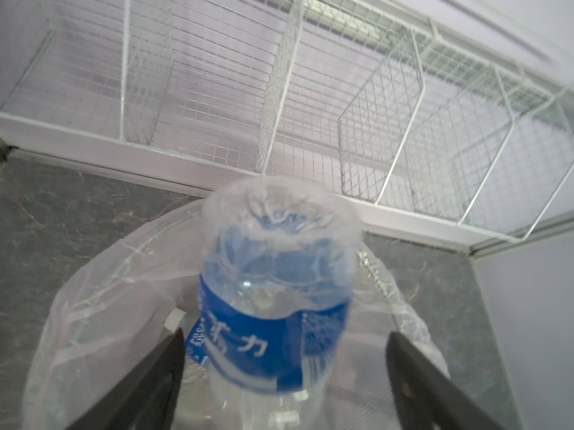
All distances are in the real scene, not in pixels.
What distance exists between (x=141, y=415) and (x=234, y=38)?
318 mm

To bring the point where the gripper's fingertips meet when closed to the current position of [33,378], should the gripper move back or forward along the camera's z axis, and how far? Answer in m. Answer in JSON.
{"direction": "forward", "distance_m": 0.047}

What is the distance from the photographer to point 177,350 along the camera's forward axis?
0.297ft

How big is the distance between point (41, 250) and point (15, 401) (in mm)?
194

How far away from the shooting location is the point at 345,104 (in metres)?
0.344

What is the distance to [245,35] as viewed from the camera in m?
0.270

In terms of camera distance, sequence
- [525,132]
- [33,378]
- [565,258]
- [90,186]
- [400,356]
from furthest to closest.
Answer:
[565,258] > [90,186] > [525,132] > [33,378] > [400,356]

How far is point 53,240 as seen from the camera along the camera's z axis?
391 mm

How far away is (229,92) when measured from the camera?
0.331m

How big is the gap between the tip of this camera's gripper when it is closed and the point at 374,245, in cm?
57.7

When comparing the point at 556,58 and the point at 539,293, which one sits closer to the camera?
the point at 556,58

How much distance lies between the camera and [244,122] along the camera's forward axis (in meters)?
0.379

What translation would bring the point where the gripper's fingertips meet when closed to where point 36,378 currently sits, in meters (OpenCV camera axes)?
(-0.146, 0.042, 0.046)

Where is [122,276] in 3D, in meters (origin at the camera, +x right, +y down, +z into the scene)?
(-0.120, 0.041, 0.172)

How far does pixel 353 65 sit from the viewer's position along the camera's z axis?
0.972 ft

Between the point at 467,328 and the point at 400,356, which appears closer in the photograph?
the point at 400,356

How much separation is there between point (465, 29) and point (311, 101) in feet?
0.585

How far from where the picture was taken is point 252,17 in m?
0.256

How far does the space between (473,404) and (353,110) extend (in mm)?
346

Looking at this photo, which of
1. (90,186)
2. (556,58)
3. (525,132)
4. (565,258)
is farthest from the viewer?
(565,258)

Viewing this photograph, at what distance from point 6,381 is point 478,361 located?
2.895 ft

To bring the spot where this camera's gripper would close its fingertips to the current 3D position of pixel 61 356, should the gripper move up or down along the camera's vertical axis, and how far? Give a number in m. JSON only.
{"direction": "down", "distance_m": 0.028}

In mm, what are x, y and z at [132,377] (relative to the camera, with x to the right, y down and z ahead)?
(-45, 44, 69)

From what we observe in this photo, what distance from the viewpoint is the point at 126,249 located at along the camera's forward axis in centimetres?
17.4

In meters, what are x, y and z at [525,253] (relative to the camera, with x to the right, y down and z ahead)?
(0.641, 0.098, 0.675)

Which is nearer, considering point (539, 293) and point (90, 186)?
point (90, 186)

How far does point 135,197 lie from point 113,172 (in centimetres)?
6.6
